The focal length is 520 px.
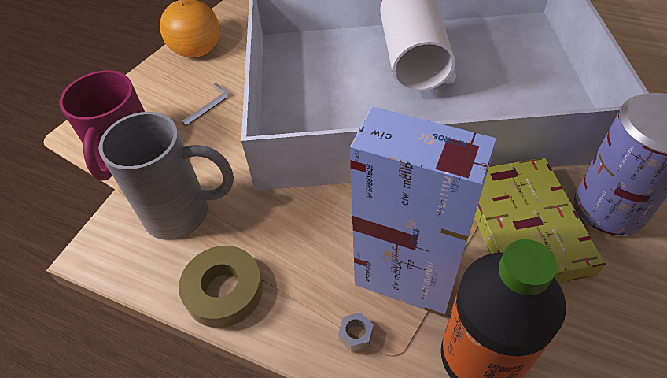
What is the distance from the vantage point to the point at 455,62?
2.080ft

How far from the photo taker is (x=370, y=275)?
1.430 feet

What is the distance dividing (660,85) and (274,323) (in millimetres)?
510

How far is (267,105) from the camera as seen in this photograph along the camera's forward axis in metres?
0.605

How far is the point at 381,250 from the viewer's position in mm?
397

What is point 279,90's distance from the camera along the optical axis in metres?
0.619

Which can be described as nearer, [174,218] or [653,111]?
[653,111]

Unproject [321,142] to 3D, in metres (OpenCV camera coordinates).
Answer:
(-0.011, -0.043, 0.483)

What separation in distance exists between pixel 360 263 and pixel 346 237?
69 mm

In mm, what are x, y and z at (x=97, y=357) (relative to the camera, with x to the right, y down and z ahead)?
(-546, 389, 1204)

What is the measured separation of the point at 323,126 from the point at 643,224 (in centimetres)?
32.6

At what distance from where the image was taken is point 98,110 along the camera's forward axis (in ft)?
1.849

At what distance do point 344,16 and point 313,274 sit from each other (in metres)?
0.362

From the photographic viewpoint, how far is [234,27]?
2.311ft

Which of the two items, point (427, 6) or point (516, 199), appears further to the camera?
point (427, 6)

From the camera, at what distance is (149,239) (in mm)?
505

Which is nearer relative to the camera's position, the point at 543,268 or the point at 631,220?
the point at 543,268
